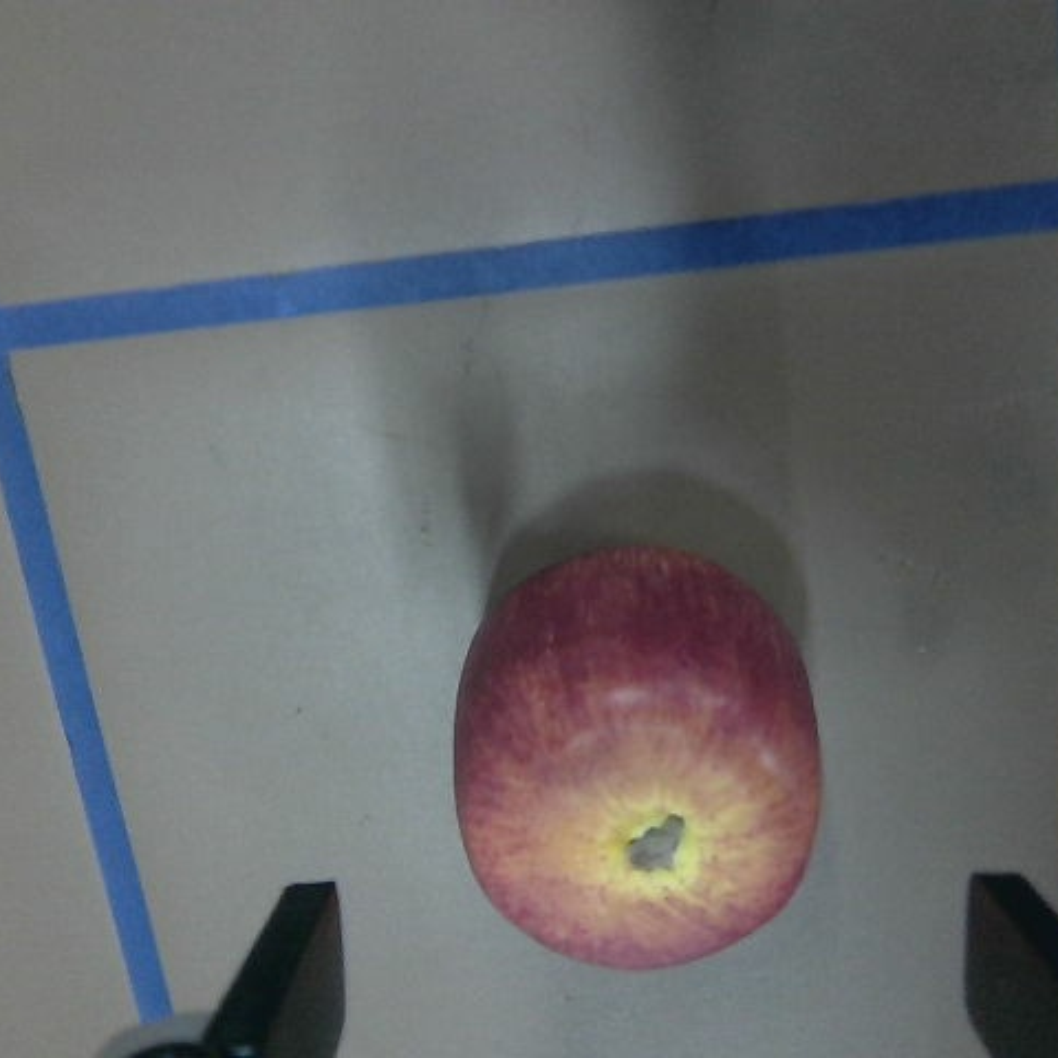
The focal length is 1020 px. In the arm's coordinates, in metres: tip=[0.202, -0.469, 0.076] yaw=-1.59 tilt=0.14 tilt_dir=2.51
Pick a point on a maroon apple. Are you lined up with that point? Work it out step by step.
Maroon apple: pixel (638, 761)
Going straight down, the gripper lands at: (648, 842)
Gap right in the image ~ -0.001 m
Gap up in the image ~ 0.015 m
Image right, in the arm's axes = (cos(yaw), sin(yaw)) = (cos(-1.59), sin(-1.59)) = (-0.019, -1.000)
Image up, in the arm's axes = (-sin(yaw), cos(yaw)) = (1.000, -0.019)
Move = gap right * image right + gap up * image up = -0.001 * (-0.019, -1.000) + 0.015 * (1.000, -0.019) = (0.015, 0.001) m
Goal = tip + move = (0.202, -0.469) + (0.015, 0.001) = (0.217, -0.468) m
Distance to move = sqrt(0.015**2 + 0.001**2) = 0.015 m
Lined up (within 0.02 m)? 0.015 < 0.02, so yes
